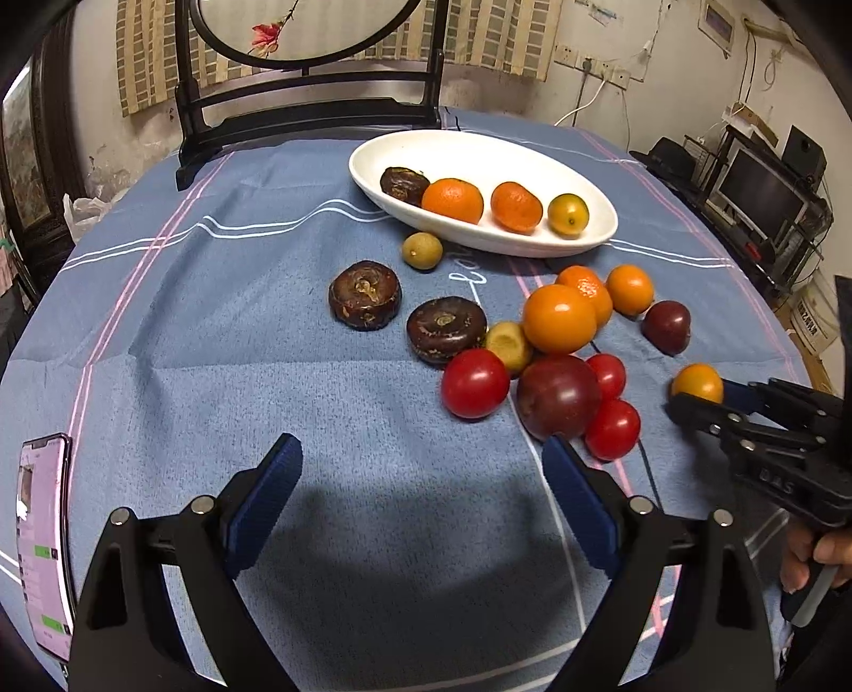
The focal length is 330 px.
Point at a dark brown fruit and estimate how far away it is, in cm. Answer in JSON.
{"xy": [365, 296], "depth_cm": 17.5}
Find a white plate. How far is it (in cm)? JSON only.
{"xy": [486, 162], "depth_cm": 33.5}
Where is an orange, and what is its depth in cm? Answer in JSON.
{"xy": [557, 323], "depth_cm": 13.7}
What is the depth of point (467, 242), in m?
0.209
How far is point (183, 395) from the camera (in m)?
0.142
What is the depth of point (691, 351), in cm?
19.8
